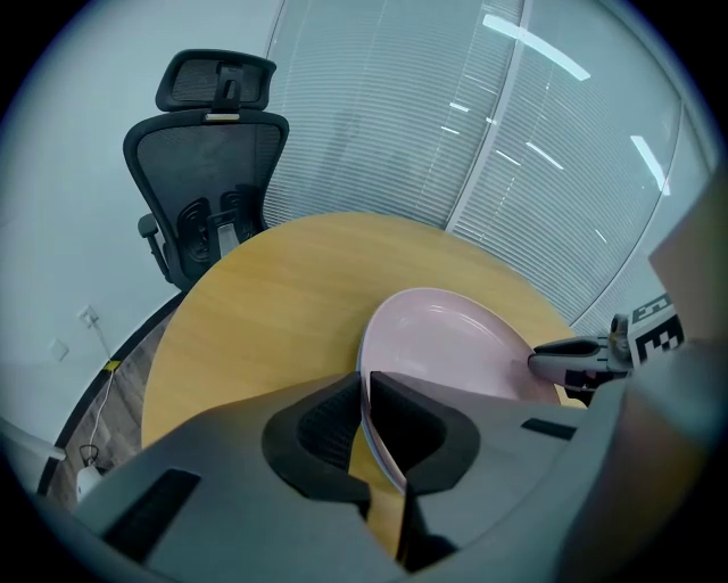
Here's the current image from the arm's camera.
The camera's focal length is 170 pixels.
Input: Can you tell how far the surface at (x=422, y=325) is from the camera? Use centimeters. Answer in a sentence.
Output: The camera sees the surface at (x=422, y=325) at a depth of 18.3 cm.
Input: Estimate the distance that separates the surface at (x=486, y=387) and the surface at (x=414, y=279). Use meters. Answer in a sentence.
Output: In the real scene, the surface at (x=486, y=387) and the surface at (x=414, y=279) are separated by 0.211 m, point to point.
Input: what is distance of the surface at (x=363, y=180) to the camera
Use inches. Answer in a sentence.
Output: The range from the camera to the surface at (x=363, y=180) is 28.0 in.
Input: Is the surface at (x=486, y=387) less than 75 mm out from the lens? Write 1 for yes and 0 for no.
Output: 0
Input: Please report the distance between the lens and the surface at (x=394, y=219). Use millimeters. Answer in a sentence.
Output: The range from the camera to the surface at (x=394, y=219) is 587 mm.
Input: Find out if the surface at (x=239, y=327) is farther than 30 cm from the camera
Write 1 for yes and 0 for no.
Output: 0
